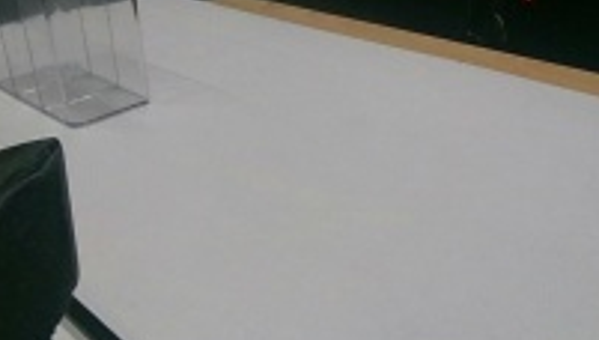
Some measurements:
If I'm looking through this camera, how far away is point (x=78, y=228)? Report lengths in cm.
about 31.6 centimetres
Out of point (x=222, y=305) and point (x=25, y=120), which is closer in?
point (x=222, y=305)
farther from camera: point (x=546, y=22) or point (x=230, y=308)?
point (x=546, y=22)
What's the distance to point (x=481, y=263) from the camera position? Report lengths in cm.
about 27.9 centimetres
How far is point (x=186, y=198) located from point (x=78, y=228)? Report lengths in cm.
about 5.3 centimetres
